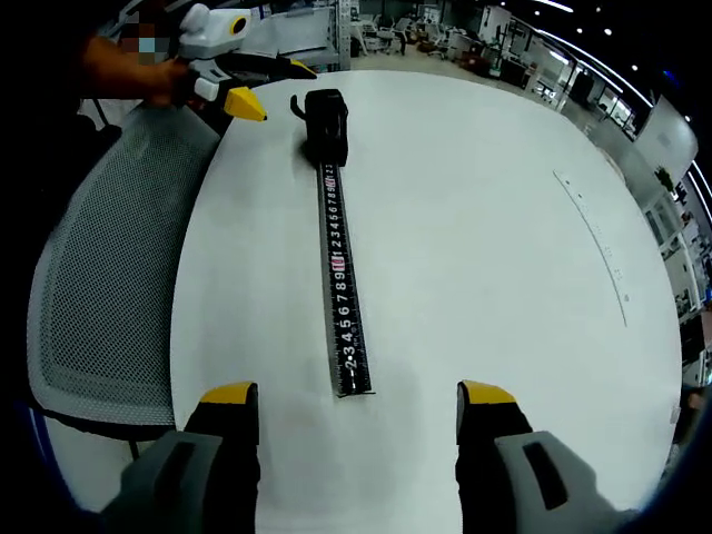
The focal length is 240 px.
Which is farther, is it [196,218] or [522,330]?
[196,218]

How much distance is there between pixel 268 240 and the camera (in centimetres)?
21.2

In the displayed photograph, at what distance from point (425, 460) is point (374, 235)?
0.657 feet

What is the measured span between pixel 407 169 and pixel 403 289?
153 millimetres

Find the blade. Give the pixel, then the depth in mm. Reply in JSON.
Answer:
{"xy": [338, 285], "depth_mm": 180}

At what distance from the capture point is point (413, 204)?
0.764ft

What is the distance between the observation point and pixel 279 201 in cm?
23.3

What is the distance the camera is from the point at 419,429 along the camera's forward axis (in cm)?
14.6

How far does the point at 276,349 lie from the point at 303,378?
0.031 metres

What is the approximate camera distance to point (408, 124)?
0.307 metres

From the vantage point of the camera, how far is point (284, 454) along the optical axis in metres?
0.135

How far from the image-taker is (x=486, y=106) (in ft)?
1.255

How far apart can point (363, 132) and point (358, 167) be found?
0.273 ft

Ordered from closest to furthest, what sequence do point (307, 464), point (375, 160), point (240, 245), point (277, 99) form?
1. point (307, 464)
2. point (240, 245)
3. point (375, 160)
4. point (277, 99)

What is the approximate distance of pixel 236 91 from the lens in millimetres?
145

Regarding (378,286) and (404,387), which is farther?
(378,286)

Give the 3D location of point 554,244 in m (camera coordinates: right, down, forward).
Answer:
(0.246, -0.039, 0.220)

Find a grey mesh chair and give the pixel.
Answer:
(107, 289)

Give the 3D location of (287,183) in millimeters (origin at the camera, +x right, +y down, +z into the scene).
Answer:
(-83, -105, 245)

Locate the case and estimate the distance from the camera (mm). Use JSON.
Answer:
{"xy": [325, 120], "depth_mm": 211}
